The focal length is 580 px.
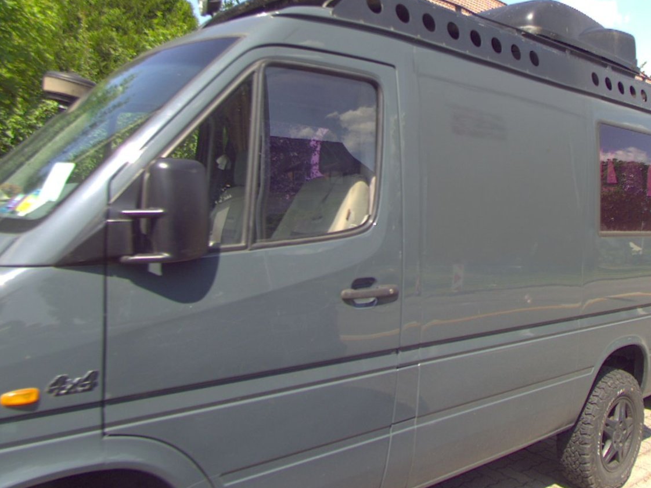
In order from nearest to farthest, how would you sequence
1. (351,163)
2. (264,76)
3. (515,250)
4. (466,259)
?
1. (264,76)
2. (351,163)
3. (466,259)
4. (515,250)

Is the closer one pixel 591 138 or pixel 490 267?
pixel 490 267

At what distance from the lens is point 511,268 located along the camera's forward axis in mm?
2583

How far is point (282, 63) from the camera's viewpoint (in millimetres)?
1858

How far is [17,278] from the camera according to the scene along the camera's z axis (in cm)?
155

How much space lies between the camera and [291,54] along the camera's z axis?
193cm

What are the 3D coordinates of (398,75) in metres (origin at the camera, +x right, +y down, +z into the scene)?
(0.28, -0.62, 2.18)

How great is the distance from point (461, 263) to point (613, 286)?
50.6 inches

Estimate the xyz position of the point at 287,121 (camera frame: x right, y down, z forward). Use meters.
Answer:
(-0.12, -0.39, 1.94)

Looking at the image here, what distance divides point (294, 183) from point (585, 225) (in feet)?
6.25

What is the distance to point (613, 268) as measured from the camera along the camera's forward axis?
10.2 feet

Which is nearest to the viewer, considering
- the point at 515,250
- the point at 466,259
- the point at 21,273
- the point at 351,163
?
the point at 21,273

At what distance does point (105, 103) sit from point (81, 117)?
14 cm

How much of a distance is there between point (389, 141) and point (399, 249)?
0.40 metres

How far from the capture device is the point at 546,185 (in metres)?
3.48

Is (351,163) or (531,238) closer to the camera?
(351,163)

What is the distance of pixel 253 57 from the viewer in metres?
1.85

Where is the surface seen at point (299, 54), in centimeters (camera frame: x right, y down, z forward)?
(-9, -64, 204)

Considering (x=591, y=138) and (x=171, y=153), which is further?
(x=591, y=138)

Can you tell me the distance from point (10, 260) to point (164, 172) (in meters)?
0.51

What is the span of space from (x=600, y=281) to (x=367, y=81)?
183 cm

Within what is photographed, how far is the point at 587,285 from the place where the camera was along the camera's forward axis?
2952mm

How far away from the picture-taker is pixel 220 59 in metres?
1.93
